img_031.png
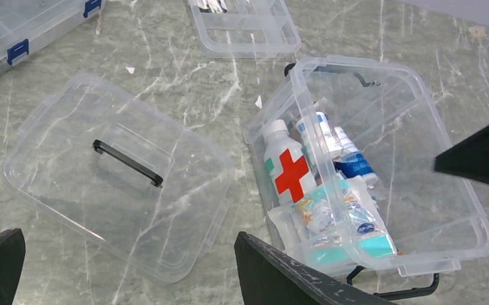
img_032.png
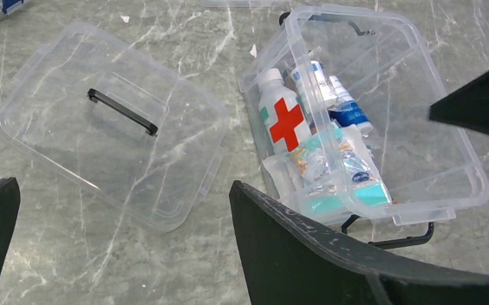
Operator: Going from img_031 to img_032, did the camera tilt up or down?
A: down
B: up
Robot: A
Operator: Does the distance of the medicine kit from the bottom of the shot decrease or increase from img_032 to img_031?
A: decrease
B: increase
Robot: A
